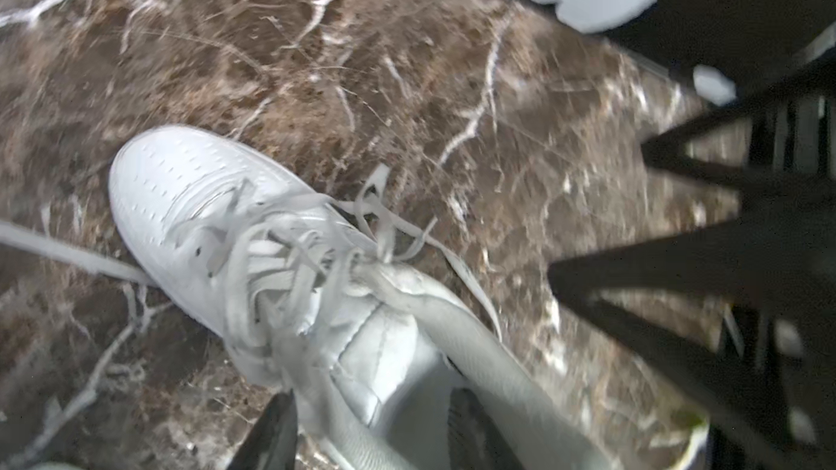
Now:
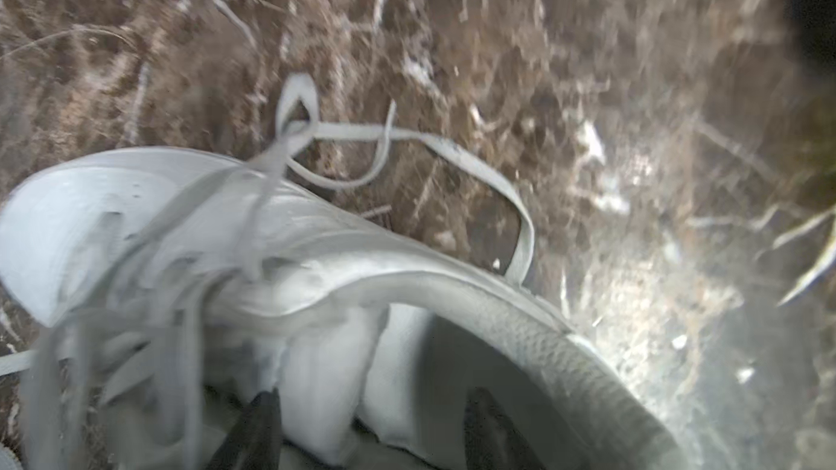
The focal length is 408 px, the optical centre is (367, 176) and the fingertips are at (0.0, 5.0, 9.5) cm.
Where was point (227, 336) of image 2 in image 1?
[354, 286]
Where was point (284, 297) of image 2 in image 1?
[402, 280]
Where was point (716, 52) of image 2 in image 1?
[641, 298]
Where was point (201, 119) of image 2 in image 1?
[293, 155]
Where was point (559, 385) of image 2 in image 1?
[538, 415]
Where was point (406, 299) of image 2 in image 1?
[438, 335]
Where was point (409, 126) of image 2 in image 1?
[439, 240]
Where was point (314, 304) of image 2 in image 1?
[416, 295]
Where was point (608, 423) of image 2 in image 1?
[567, 436]
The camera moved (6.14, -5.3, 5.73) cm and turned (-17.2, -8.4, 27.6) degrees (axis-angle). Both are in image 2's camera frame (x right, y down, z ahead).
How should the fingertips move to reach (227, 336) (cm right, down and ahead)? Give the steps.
Same point in image 1: (354, 286)
Lens distortion: small
Without the rotation = (354, 286) rotated by (17.2, 8.4, -27.6) degrees = (434, 145)
Shift in x = 434 - 227 = 207 px
Pixels from centre = 434 - 367 = 67 px
Depth = (focal length · move right - pixels from centre · move ahead) / shift = (408 · 6.14 - 67 · 5.73) / 207 = (2505.12 - 383.91) / 207 = 2121.21 / 207 = 10.2 cm
Right of the camera ≈ -3.5 cm
Down from the camera ≈ 3.8 cm
Offset = (right, down, depth) - fingertips = (-3.5, 3.8, 10.2) - (0.0, 5.0, 9.5) = (-3.5, -1.2, 0.7) cm
Between the fingers? maybe
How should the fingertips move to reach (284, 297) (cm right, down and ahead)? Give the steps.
Same point in image 1: (402, 280)
Lens distortion: small
Without the rotation = (402, 280) rotated by (17.2, 8.4, -27.6) degrees = (476, 118)
Shift in x = 476 - 284 = 192 px
Pixels from centre = 476 - 367 = 109 px
Depth = (focal length · move right - pixels from centre · move ahead) / shift = (408 · 6.14 - 109 · 5.73) / 192 = (2505.12 - 624.57) / 192 = 1880.55 / 192 = 9.8 cm
Right of the camera ≈ -2.0 cm
Down from the camera ≈ 2.7 cm
Offset = (right, down, depth) - fingertips = (-2.0, 2.7, 9.8) - (0.0, 5.0, 9.5) = (-2.0, -2.3, 0.3) cm
Between the fingers? no
